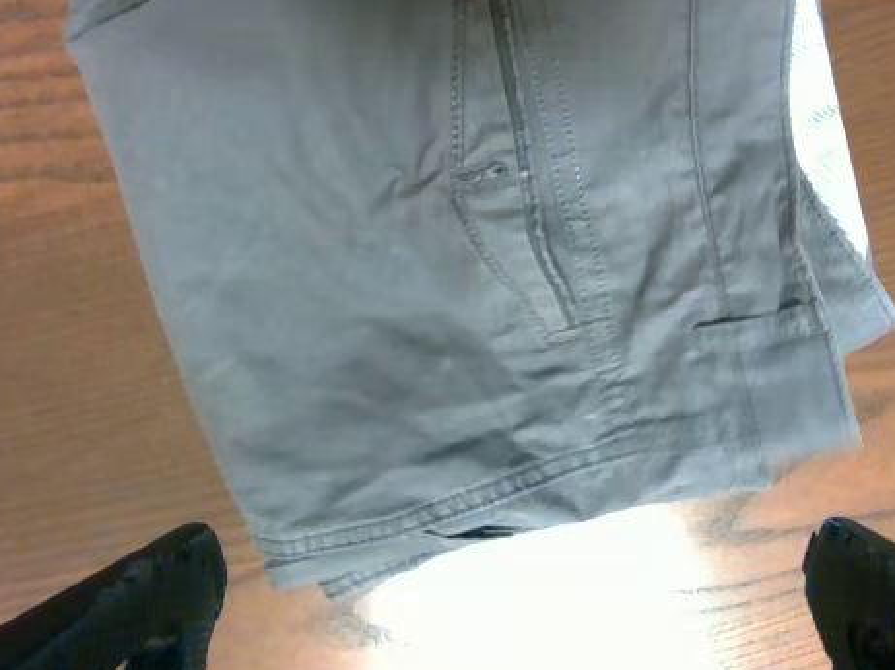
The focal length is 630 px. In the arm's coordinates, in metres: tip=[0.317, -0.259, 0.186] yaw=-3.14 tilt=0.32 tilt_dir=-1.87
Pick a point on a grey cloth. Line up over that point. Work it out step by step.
Grey cloth: pixel (501, 241)
Spot straight below the gripper: (474, 343)
Gap right in the picture ≈ 0.011 m
Gap up in the picture ≈ 0.044 m
Picture right, in the arm's axes = (cos(yaw), sin(yaw)) = (cos(-3.14), sin(-3.14)) = (-1.000, -0.002)
Picture up, in the arm's axes = (-sin(yaw), cos(yaw)) = (0.002, -1.000)
Move = gap right × picture right + gap up × picture up = 0.011 × (-1.000, -0.002) + 0.044 × (0.002, -1.000) = (-0.011, -0.044) m
Goal = tip + move = (0.317, -0.259) + (-0.011, -0.044) = (0.306, -0.303) m
Length of the move = √((-0.011)² + (-0.044)²) = 0.045 m
Lined up before the move (within 0.02 m)? 0.045 ≥ 0.02, so no
